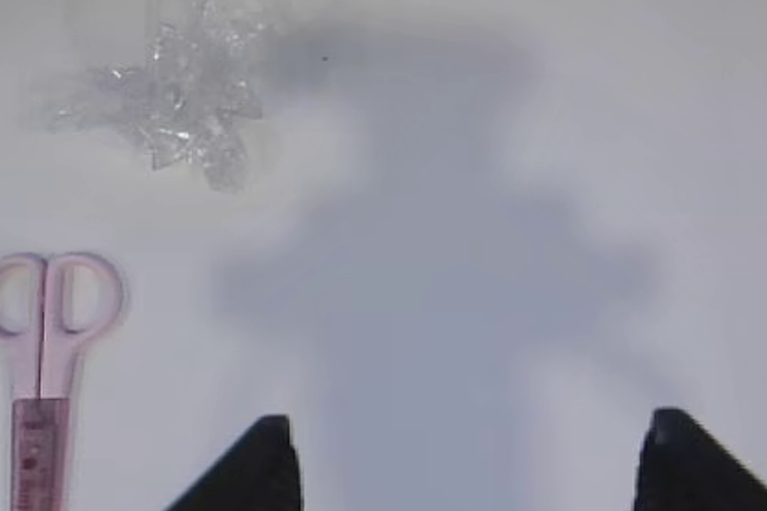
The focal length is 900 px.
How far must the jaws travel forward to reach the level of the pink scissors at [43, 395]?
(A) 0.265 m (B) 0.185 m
(B)
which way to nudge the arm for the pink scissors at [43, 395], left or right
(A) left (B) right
(A)
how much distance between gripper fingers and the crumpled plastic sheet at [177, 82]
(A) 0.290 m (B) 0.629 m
(A)
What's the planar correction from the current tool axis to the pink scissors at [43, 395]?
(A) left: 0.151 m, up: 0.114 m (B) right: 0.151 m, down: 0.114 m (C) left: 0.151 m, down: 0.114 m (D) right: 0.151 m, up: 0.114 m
(C)
